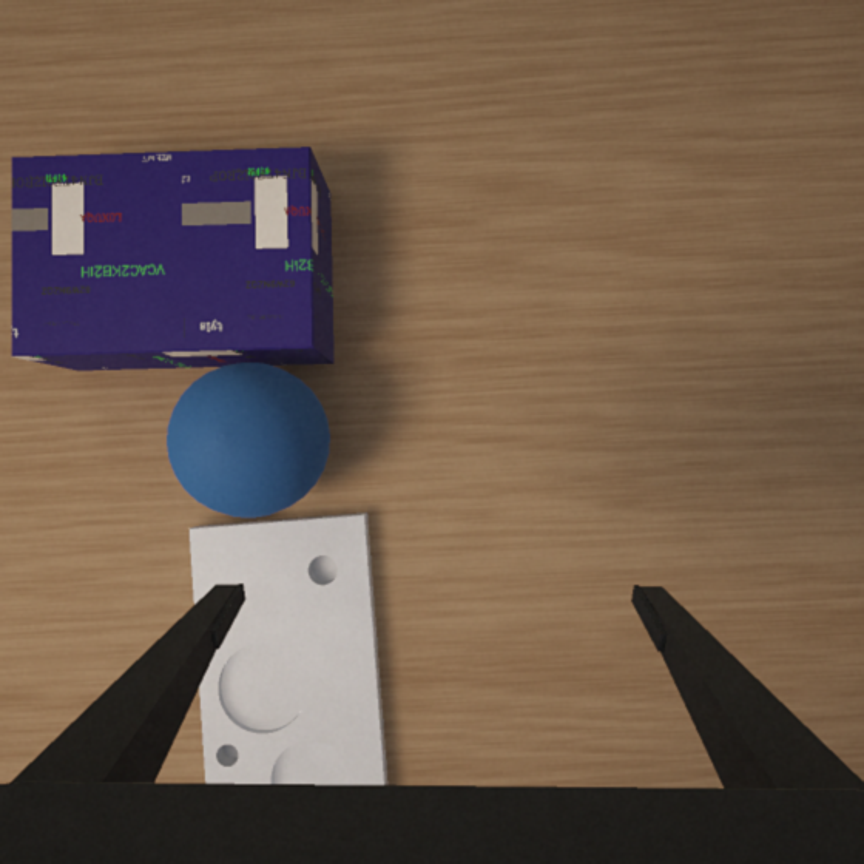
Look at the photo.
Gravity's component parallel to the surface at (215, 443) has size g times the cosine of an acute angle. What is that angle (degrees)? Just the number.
83
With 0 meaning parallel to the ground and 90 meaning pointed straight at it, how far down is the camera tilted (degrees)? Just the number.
88
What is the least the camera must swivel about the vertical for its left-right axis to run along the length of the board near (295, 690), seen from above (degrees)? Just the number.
85
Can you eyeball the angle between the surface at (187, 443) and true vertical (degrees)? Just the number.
64
